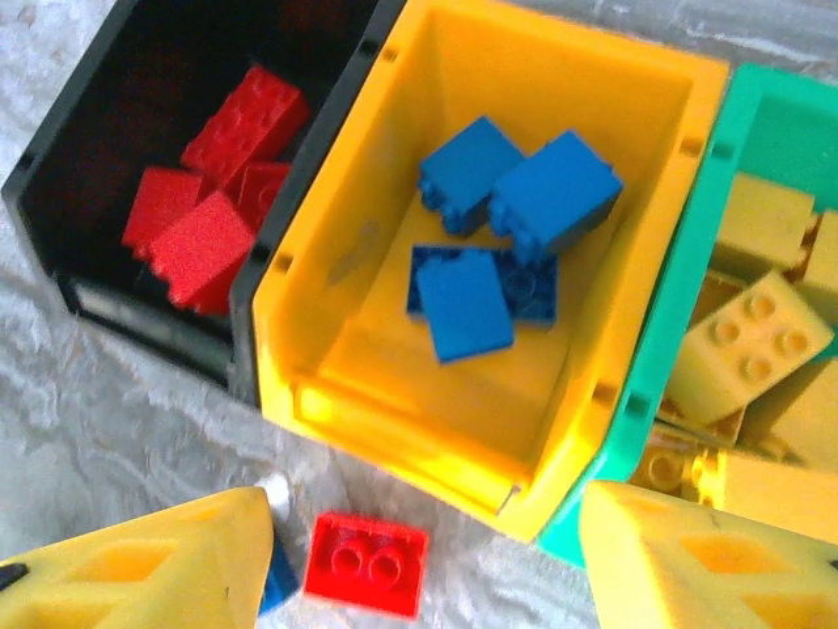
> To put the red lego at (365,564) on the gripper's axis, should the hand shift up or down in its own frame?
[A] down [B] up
A
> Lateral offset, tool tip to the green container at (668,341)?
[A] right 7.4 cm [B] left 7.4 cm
A
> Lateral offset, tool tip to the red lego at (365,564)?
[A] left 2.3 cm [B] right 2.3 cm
A
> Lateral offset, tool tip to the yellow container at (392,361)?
left 1.4 cm
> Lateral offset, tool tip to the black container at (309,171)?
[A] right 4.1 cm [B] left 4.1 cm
B
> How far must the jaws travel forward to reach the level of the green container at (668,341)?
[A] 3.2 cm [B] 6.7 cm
B
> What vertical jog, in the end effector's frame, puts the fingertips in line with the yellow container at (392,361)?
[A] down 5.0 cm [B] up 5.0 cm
A
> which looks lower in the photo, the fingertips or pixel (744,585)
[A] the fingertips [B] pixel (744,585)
B
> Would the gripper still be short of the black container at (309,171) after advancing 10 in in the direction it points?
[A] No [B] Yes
A
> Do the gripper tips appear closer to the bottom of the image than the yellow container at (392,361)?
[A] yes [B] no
A
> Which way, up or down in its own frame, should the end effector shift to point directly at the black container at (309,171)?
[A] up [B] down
A
